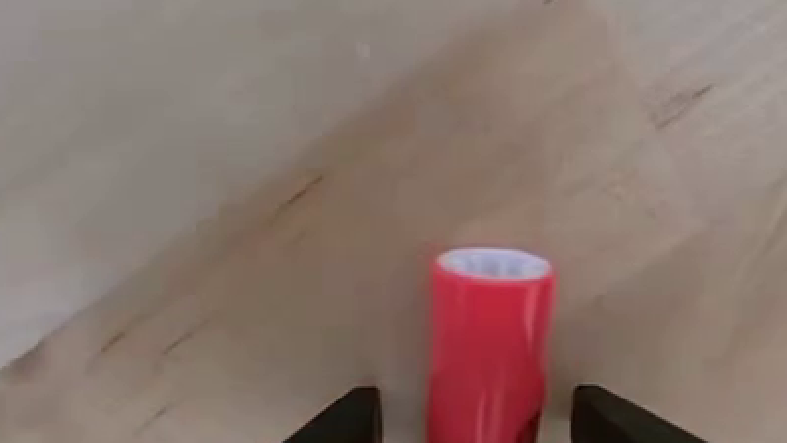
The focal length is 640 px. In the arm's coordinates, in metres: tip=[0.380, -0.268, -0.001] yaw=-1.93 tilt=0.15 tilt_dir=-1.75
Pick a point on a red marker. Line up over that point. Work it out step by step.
Red marker: at (489, 422)
Going straight down, the gripper lands at: (481, 420)
Gap right in the picture ≈ -0.002 m
Gap up in the picture ≈ 0.007 m
Picture right, in the arm's axes = (cos(yaw), sin(yaw)) = (cos(-1.93), sin(-1.93)) = (-0.352, -0.936)
Picture up, in the arm's axes = (-sin(yaw), cos(yaw)) = (0.936, -0.352)
Move = gap right × picture right + gap up × picture up = -0.002 × (-0.352, -0.936) + 0.007 × (0.936, -0.352) = (0.007, -0.001) m
Goal = tip + move = (0.380, -0.268) + (0.007, -0.001) = (0.387, -0.269) m
Distance to move = √(0.007² + (-0.001)²) = 0.007 m
Already lined up (within 0.02 m)? 0.007 < 0.02, so yes
